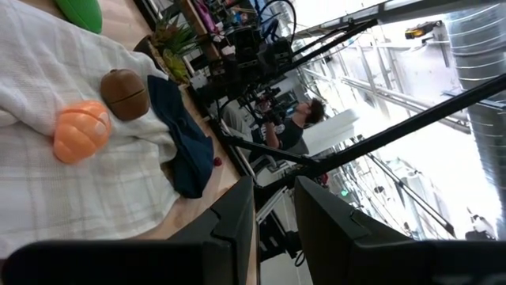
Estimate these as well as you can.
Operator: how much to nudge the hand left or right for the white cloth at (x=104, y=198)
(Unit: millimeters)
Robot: left by 170 mm
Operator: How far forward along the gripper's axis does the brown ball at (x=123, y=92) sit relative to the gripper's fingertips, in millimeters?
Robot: 227 mm
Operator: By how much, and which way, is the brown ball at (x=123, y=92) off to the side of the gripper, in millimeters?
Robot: left by 176 mm
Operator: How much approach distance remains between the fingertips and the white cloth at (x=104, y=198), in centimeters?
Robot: 14 cm
